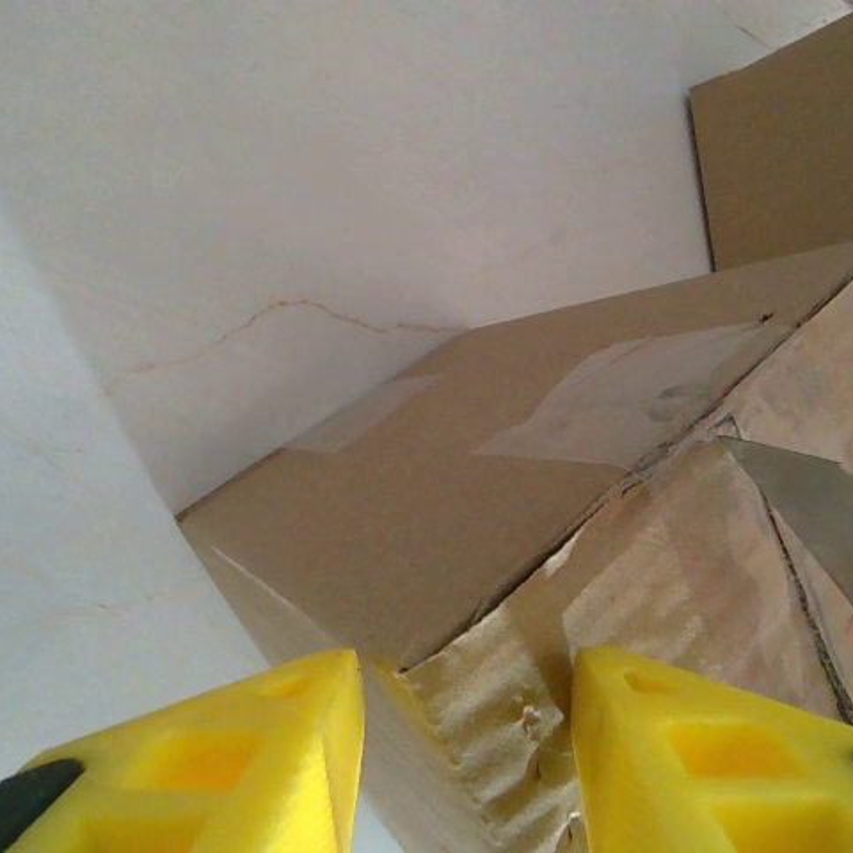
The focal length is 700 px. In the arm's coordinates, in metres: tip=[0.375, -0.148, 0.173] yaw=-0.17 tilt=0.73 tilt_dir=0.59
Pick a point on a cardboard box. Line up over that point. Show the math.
Cardboard box: at (530, 498)
Going straight down, the gripper lands at: (465, 685)
Gap right in the picture ≈ 0.017 m
Gap up in the picture ≈ 0.024 m
Picture right, in the arm's axes = (cos(yaw), sin(yaw)) = (cos(-0.17), sin(-0.17)) = (0.986, -0.169)
Picture up, in the arm's axes = (-sin(yaw), cos(yaw)) = (0.169, 0.986)
Move = gap right * picture right + gap up * picture up = 0.017 * (0.986, -0.169) + 0.024 * (0.169, 0.986) = (0.021, 0.021) m
Target = tip + move = (0.375, -0.148) + (0.021, 0.021) = (0.396, -0.127) m
Length of the move = sqrt(0.021^2 + 0.021^2) = 0.030 m
Lined up before moving (within 0.02 m)? 0.030 >= 0.02, so no
